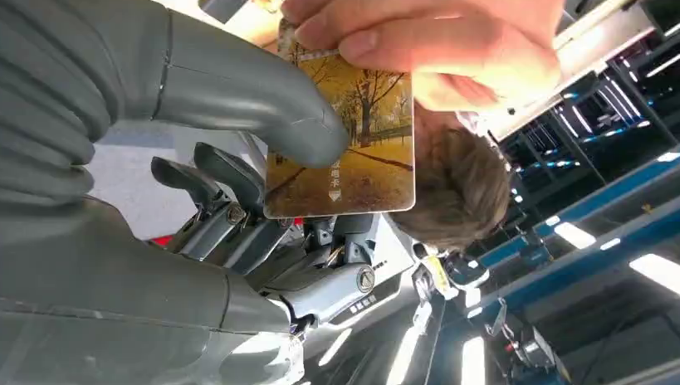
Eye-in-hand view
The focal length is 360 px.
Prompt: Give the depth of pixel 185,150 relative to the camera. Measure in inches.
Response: 58.8 in

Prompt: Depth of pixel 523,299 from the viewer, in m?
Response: 3.342 m

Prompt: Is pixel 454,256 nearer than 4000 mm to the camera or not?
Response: yes

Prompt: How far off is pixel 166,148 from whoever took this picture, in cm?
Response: 219.1 cm

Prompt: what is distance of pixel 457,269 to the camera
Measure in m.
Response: 2.062 m

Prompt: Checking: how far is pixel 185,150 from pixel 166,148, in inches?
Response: 32.2 in

